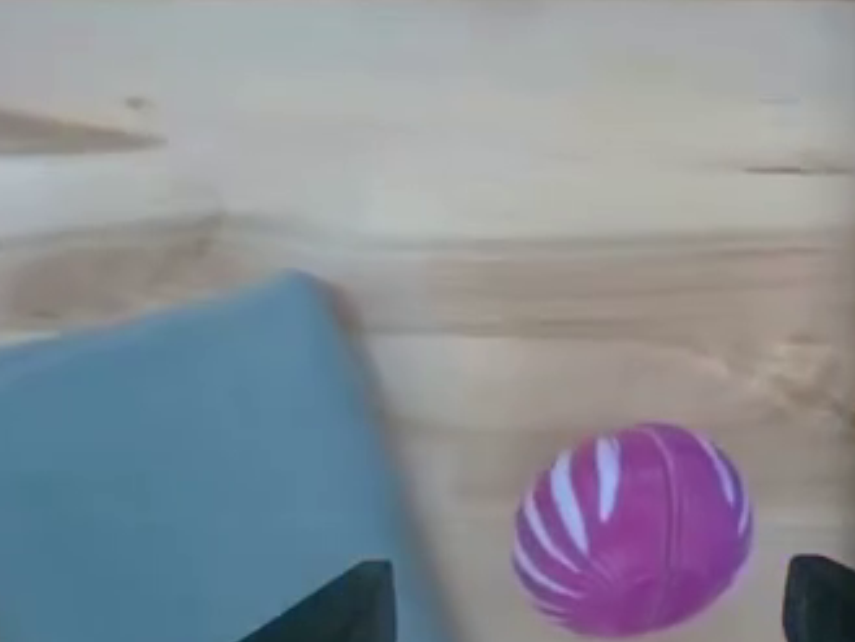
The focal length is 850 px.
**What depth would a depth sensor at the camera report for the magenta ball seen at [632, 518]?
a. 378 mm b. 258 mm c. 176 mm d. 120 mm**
c. 176 mm

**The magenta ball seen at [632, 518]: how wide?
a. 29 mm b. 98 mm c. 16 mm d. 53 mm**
d. 53 mm

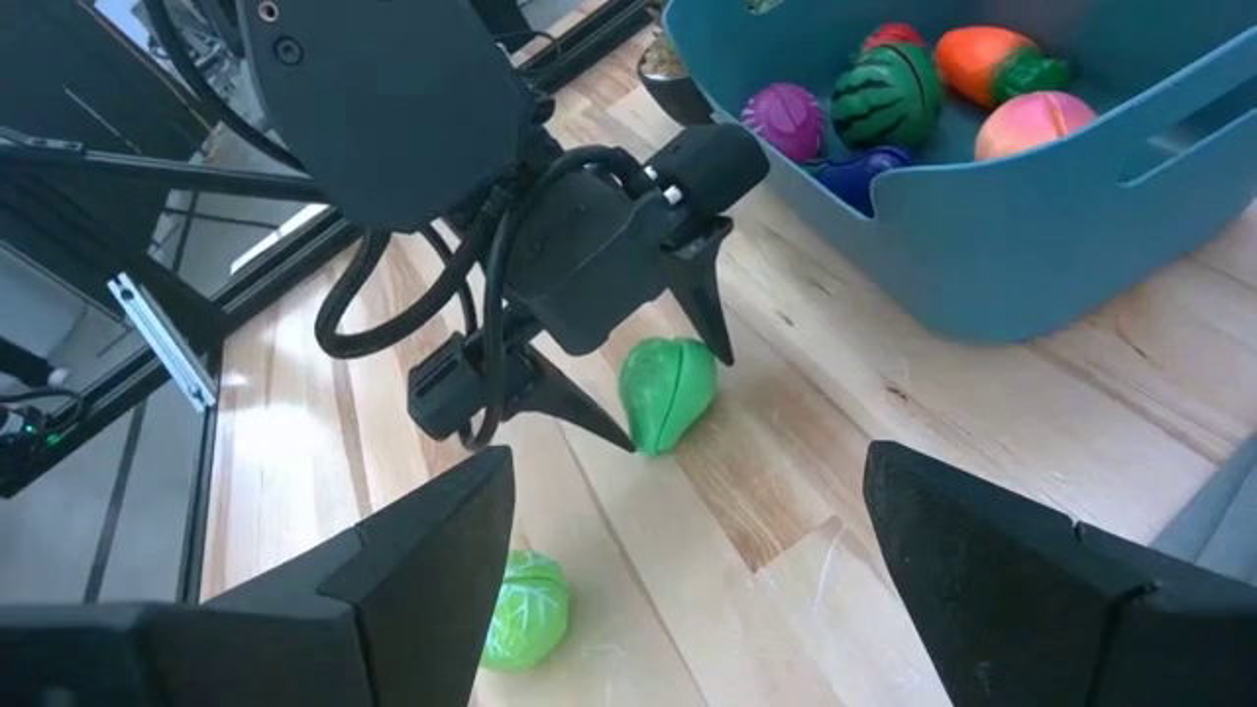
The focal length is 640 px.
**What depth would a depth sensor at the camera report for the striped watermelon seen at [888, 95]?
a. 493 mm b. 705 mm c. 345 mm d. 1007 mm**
c. 345 mm

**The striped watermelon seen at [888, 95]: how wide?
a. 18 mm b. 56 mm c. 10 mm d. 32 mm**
b. 56 mm

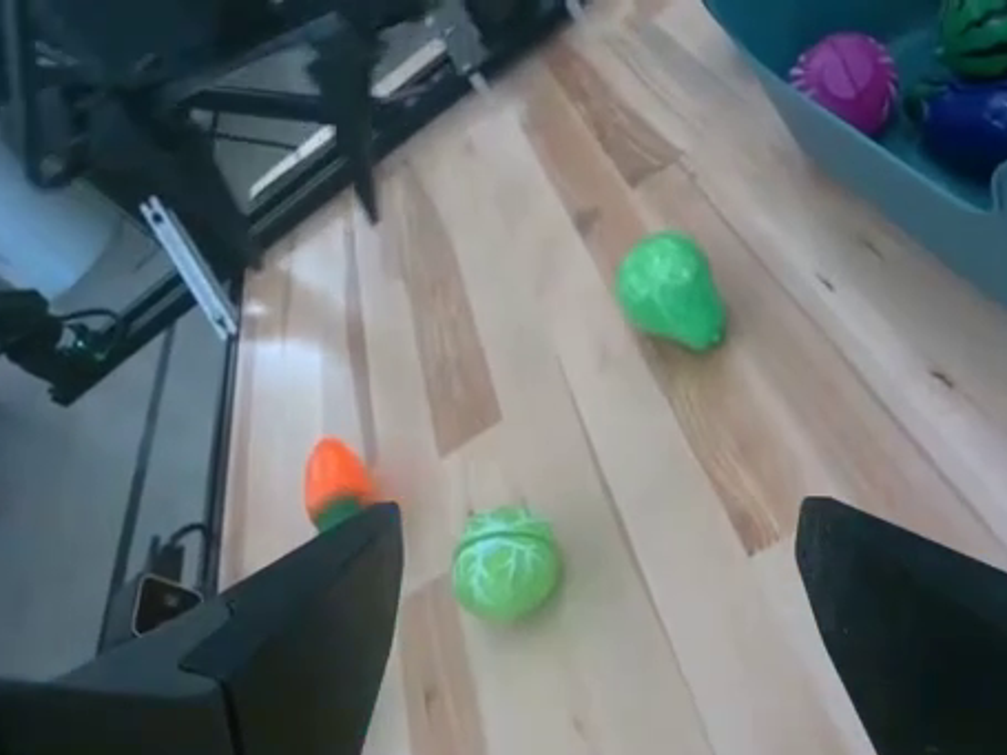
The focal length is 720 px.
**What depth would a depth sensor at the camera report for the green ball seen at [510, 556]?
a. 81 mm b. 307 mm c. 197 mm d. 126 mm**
b. 307 mm

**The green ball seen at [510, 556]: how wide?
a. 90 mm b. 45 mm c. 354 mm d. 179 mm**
b. 45 mm

